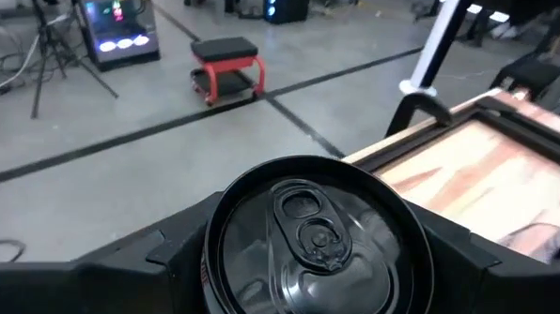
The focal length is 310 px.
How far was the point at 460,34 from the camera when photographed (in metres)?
3.610

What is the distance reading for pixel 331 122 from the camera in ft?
6.660

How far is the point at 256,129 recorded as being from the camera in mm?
1879

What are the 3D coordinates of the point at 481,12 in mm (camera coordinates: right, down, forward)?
(2288, -1644, 3439)

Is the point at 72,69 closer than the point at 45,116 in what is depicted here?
No

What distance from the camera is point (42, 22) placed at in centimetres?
161.9

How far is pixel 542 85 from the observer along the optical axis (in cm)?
167.8

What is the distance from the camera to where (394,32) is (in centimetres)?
352.8

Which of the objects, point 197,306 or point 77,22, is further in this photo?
point 77,22

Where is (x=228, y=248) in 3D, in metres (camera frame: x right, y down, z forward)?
(-0.013, 0.023, 0.076)

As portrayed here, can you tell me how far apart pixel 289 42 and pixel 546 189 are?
9.144 ft

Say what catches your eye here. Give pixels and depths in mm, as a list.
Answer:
- dark can [316, 242]: 77 mm

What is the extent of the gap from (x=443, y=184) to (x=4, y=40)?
317.1cm

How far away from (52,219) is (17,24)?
2016 millimetres

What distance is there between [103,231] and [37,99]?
1.070m

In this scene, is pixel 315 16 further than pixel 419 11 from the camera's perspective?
No

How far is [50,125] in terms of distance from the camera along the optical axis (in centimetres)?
170.9

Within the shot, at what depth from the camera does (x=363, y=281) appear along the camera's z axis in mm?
73
